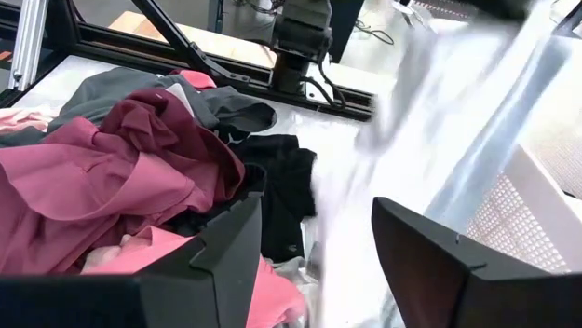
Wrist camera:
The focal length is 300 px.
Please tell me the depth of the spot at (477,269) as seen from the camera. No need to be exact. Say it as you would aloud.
six centimetres
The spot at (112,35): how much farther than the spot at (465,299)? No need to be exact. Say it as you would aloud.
forty-five centimetres
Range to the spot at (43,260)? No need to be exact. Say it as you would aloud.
twenty-two centimetres
